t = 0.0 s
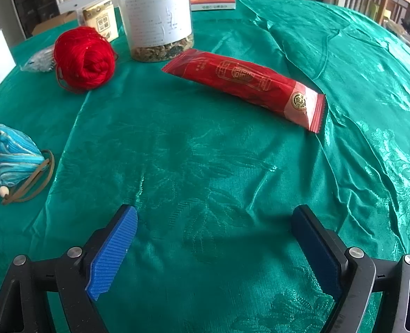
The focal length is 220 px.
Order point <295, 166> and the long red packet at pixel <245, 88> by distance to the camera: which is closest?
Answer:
point <295, 166>
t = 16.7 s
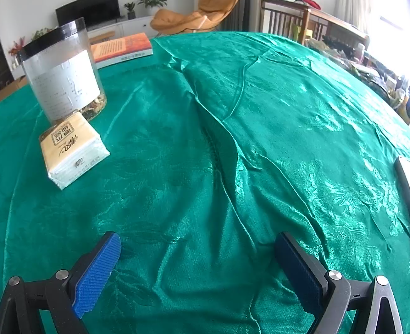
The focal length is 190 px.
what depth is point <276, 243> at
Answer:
about 10.3 centimetres
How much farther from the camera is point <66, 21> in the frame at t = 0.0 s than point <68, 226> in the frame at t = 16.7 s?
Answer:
162.8 centimetres
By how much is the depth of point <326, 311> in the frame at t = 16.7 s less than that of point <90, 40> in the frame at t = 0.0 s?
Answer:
12.0 centimetres
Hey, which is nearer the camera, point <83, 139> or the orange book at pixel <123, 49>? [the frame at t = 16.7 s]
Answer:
point <83, 139>
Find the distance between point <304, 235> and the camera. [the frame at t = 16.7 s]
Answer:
about 10.8 centimetres
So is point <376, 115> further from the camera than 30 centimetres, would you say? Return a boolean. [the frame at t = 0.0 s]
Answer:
false
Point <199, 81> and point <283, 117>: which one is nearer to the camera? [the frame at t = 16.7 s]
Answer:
point <283, 117>
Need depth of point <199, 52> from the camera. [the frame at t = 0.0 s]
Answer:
about 16.9 centimetres
